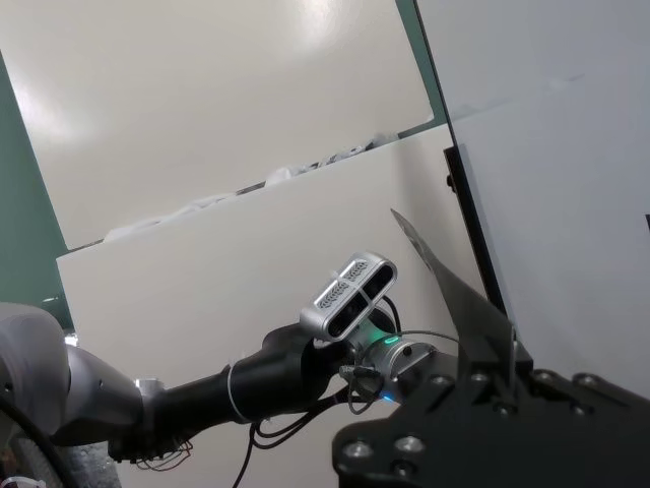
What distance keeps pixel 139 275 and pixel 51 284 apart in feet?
1.552

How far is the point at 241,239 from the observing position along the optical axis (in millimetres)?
1078

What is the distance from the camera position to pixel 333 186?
3.497ft

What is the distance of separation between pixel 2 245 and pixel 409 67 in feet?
3.449

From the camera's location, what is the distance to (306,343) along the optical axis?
618 mm

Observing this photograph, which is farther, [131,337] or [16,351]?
[131,337]

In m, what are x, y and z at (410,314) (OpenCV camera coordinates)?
(0.132, 0.107, 1.057)

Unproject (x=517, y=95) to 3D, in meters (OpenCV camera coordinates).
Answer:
(0.168, -0.144, 0.567)

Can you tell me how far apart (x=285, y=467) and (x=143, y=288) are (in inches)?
15.57

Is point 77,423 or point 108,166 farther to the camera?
point 108,166

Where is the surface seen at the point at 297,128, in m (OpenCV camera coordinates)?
(-0.073, -0.245, 1.217)

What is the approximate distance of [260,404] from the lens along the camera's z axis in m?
0.620

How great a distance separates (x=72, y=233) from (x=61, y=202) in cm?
6.5

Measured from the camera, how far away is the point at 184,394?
0.657 metres

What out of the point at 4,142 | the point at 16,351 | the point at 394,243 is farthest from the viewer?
the point at 4,142

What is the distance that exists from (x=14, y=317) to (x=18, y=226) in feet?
3.770

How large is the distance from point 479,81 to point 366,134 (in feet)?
1.832

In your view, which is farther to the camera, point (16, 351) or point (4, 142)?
point (4, 142)

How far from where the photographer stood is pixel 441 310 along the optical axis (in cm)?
105.1

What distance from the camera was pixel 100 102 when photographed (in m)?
1.237

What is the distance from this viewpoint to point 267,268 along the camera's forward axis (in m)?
1.074

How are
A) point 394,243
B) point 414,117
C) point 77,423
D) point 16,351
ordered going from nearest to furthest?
point 16,351, point 77,423, point 394,243, point 414,117

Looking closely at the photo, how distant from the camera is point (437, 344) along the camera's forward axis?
3.457ft
